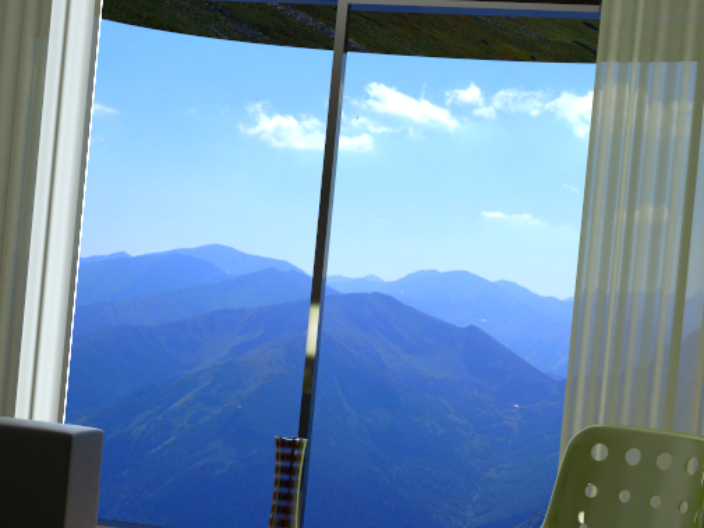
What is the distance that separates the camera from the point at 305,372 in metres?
5.34

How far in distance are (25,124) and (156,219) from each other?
593cm

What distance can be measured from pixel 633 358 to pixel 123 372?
23.0 feet

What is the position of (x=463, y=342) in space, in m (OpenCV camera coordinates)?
(1.02, 0.72, 11.41)

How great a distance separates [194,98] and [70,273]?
20.9 feet

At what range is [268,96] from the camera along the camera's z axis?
11.6 metres

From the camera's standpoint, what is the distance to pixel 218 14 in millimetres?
11622

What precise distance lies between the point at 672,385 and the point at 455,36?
7167 millimetres

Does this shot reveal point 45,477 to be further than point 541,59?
No

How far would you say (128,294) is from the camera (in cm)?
1126

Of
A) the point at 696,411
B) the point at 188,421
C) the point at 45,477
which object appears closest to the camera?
the point at 45,477

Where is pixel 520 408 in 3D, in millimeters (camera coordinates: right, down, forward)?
(1527, 1321, 11265)

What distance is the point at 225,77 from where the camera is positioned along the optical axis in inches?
456

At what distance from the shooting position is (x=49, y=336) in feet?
17.5

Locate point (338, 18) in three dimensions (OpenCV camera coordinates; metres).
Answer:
(-0.06, -1.06, 5.46)

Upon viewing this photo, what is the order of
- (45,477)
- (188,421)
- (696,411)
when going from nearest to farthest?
(45,477) → (696,411) → (188,421)

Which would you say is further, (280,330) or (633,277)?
(280,330)

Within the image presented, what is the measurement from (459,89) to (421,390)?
9.16 feet

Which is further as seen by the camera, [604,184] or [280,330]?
[280,330]

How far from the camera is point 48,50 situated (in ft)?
17.9

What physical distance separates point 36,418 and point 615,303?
250 cm

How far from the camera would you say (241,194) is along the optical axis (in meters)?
11.6

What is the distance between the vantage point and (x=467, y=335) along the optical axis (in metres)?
11.4
